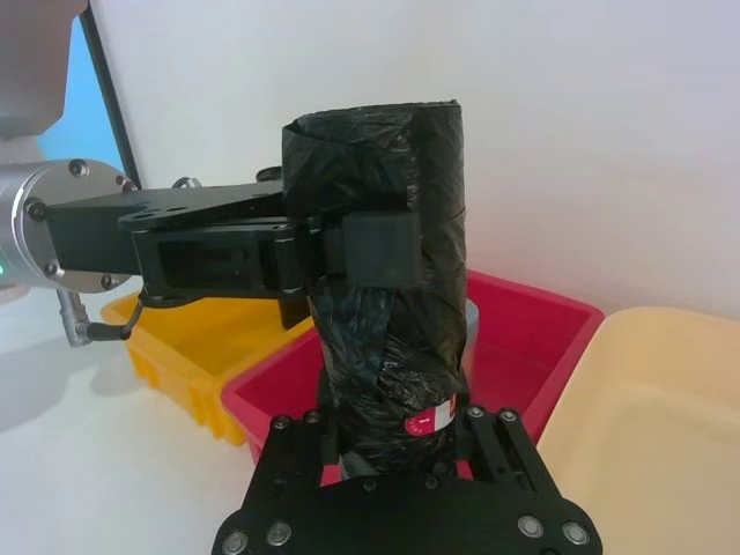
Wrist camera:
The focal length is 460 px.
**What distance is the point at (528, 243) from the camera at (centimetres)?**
Somewhere near 39.4 cm.

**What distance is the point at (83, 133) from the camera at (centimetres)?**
Somewhere near 84.9 cm.

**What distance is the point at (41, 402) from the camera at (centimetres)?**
Somewhere near 39.7 cm.

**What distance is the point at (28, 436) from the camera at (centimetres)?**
Somewhere near 36.7 cm.

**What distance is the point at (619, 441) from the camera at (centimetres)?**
Somewhere near 29.3 cm.

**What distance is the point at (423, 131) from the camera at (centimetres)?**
Somewhere near 9.2 cm.

